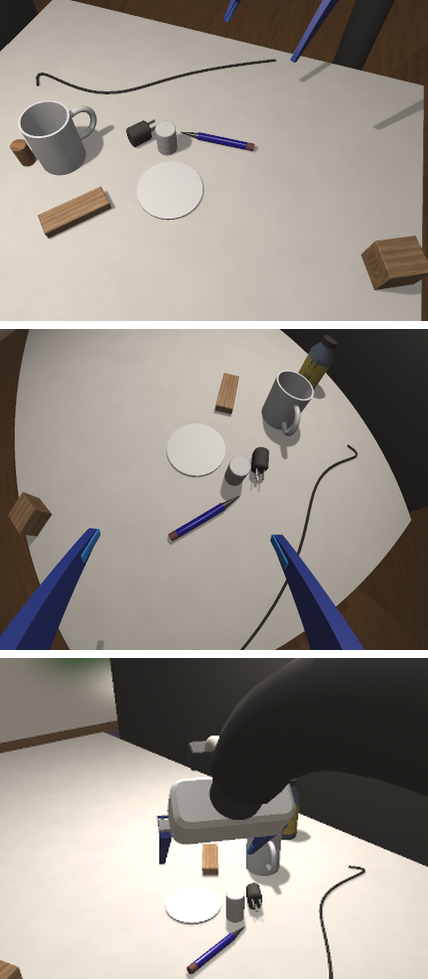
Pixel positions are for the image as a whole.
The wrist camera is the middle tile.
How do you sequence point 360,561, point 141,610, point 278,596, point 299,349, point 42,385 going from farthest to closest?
point 299,349 → point 42,385 → point 360,561 → point 278,596 → point 141,610

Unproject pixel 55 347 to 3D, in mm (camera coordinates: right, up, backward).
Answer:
(-486, 464, -407)

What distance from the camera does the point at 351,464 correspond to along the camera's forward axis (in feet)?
1.24

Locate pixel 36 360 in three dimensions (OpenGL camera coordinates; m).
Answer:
(-0.545, 0.420, -0.389)

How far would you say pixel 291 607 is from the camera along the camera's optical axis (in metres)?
0.29

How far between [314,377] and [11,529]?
1902 mm

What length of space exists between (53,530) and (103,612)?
0.559 feet

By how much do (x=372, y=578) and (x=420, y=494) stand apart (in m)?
1.22

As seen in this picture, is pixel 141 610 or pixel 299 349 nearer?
pixel 141 610

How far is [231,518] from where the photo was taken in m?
0.32

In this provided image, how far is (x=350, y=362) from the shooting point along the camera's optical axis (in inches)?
16.52

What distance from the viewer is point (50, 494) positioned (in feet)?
0.98

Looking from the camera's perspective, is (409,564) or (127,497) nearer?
(127,497)

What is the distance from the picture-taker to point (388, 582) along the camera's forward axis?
117.3cm

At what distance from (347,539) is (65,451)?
57.1 centimetres

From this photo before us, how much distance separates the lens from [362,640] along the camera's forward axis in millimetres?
1035

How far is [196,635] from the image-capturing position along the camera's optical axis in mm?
269

